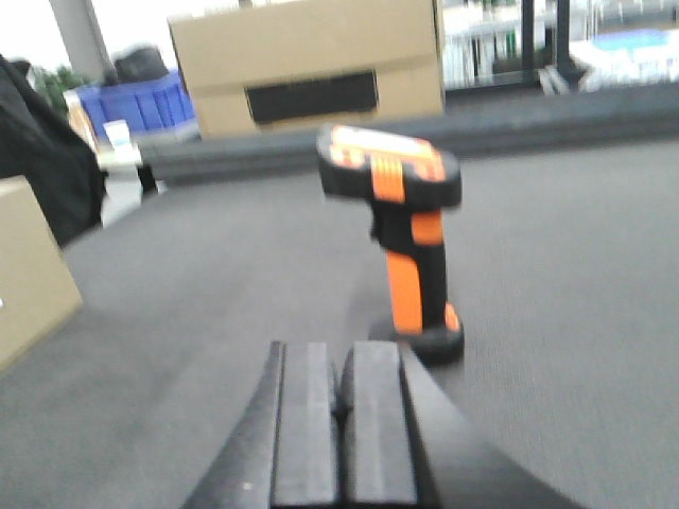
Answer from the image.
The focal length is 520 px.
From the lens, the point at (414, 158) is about 368 mm away.
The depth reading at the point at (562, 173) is 770 mm.
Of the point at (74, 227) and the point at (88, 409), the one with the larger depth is the point at (74, 227).
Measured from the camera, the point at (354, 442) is 82 mm away.
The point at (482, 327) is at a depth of 451 mm.
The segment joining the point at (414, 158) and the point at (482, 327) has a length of 171 mm.
